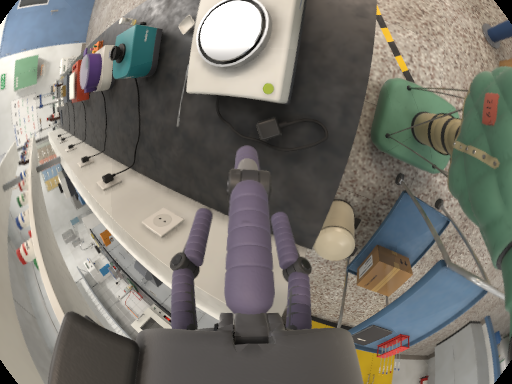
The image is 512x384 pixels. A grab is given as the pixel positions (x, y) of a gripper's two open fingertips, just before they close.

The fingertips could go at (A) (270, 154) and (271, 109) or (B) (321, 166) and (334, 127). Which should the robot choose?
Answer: A

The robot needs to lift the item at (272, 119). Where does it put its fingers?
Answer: [[272, 113], [277, 152]]

